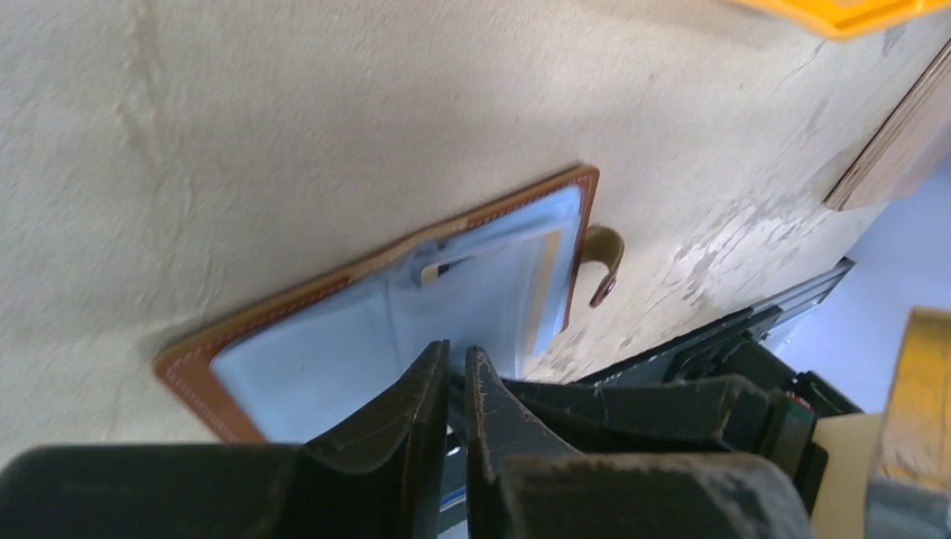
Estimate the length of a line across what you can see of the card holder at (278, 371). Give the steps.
Real span ≈ 18.8 cm
Edge pixels: (199, 414), (621, 241)
Apparent span = √((621 − 199)² + (414 − 241)²) = 456 px
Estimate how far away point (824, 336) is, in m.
0.68
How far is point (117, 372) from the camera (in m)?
0.13
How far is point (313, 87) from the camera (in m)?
0.11
